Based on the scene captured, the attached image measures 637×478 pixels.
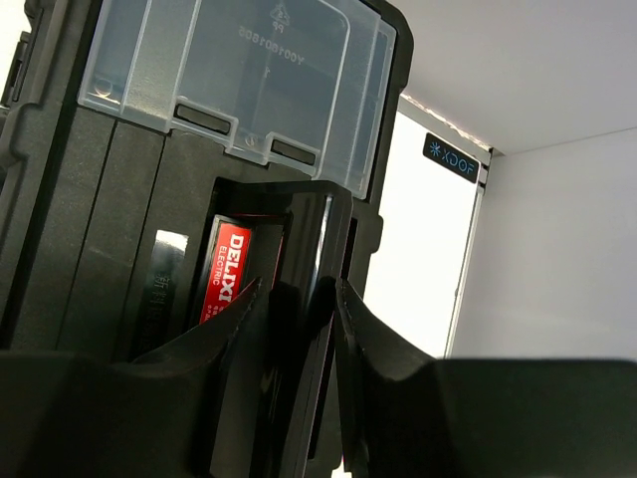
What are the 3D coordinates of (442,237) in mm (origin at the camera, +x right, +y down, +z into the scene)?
(169, -10, 532)

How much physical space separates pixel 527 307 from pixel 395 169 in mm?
253

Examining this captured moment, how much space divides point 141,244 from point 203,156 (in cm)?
4.7

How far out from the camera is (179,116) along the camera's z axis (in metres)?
0.173

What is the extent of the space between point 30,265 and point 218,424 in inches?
4.60

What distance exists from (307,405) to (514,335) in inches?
18.36

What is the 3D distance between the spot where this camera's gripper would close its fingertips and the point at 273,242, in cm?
2.9

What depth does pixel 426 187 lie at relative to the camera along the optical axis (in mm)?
518

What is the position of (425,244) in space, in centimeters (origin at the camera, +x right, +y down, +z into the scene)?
(14.1, -0.1, 51.6)

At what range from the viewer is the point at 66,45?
0.494 ft

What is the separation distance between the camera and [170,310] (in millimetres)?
168

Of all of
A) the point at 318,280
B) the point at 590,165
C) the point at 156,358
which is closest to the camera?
the point at 156,358

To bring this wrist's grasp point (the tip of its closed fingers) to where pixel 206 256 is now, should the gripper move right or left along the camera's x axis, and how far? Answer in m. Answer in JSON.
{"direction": "left", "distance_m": 0.044}

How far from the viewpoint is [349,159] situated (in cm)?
21.0

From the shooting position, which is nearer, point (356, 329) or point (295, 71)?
point (356, 329)

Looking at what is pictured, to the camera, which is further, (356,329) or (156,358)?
(356,329)

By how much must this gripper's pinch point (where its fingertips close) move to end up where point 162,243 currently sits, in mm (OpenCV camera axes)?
(-61, -17, 17)

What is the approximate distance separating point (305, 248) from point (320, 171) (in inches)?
2.76

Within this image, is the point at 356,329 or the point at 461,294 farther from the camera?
the point at 461,294

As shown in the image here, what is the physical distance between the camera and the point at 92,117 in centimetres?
15.5

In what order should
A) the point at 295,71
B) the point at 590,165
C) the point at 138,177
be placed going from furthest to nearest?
the point at 590,165
the point at 295,71
the point at 138,177

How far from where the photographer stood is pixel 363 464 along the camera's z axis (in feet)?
0.235

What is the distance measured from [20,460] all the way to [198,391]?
0.099 ft

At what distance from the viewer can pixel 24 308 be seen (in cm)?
14.1

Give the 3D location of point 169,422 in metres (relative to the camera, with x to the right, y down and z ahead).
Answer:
(-0.021, 0.025, 0.054)

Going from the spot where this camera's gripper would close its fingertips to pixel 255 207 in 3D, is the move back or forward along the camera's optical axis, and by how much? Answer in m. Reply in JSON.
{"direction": "forward", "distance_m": 0.021}

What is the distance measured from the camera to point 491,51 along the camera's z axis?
0.398 metres
